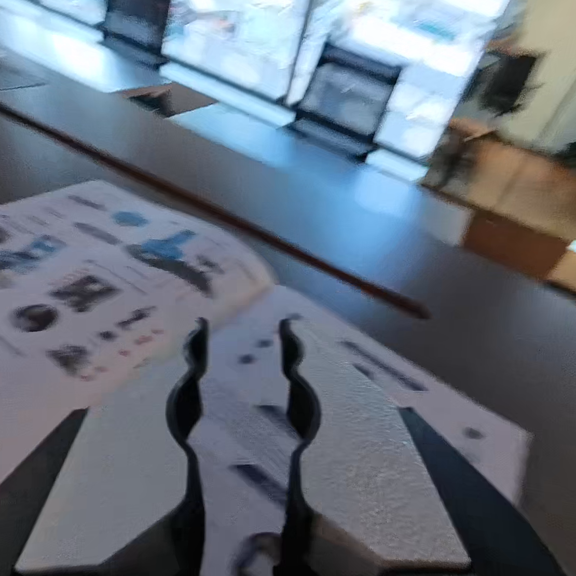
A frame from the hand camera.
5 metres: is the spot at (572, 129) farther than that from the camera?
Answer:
no
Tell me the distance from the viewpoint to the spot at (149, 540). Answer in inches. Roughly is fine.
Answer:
2 inches
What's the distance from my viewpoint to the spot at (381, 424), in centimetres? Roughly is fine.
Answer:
9 centimetres
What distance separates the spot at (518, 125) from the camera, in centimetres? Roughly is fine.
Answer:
252 centimetres
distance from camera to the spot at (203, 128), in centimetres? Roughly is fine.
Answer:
180 centimetres
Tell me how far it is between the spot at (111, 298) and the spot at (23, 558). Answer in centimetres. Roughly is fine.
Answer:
22 centimetres
